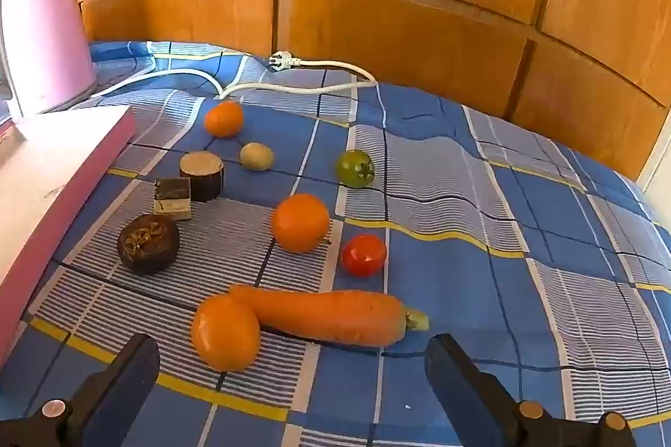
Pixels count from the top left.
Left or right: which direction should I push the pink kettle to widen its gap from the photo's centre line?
Left.

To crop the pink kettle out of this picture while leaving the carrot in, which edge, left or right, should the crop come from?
Left.

